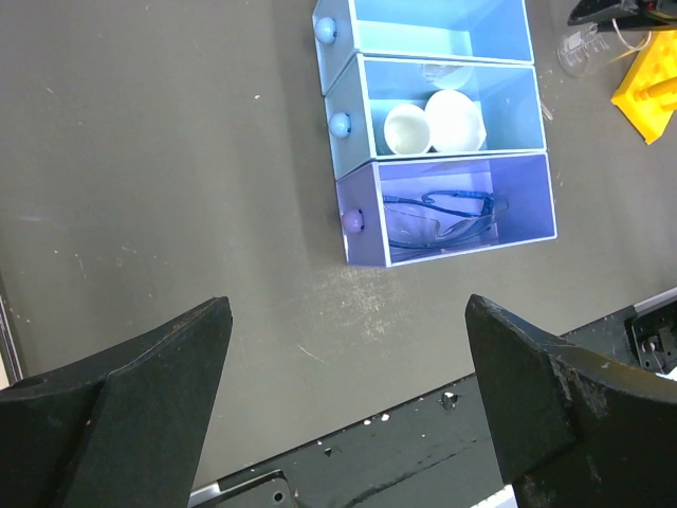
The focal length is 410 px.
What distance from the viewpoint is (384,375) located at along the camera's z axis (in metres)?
0.364

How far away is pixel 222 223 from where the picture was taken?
32.2 centimetres

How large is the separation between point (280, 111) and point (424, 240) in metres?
0.170

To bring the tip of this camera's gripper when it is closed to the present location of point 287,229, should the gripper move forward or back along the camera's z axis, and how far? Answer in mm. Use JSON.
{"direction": "forward", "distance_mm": 191}

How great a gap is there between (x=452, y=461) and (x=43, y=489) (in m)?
0.381

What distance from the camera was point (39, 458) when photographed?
60mm

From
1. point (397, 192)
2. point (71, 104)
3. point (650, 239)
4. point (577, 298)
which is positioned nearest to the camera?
point (71, 104)

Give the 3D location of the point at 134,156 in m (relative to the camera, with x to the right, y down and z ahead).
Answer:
(-0.154, -0.073, 0.302)

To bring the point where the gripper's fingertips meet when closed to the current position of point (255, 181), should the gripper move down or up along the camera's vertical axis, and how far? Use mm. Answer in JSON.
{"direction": "up", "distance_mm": 78}

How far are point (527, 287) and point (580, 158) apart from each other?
0.546ft

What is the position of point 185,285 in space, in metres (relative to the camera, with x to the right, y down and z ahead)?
(-0.119, 0.023, 0.310)

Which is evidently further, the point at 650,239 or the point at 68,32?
the point at 650,239

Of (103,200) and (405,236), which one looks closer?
(103,200)

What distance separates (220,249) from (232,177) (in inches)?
2.27

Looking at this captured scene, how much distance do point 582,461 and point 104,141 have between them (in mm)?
332

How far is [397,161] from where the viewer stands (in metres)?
0.307

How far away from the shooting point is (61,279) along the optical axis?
0.925ft

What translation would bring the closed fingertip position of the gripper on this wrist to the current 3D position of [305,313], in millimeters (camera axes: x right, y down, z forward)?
(-33, 30, 193)

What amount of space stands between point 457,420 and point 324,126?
295 mm

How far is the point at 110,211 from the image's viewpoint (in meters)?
0.295

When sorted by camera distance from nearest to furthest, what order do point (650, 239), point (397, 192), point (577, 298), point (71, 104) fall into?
point (71, 104) → point (397, 192) → point (577, 298) → point (650, 239)

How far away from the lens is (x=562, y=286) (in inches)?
17.47

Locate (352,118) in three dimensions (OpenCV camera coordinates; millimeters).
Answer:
(7, -103, 311)

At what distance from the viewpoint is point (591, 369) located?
8.1 centimetres

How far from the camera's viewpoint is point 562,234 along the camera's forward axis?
448mm

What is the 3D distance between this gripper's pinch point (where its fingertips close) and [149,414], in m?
0.075

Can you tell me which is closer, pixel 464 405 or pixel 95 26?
pixel 95 26
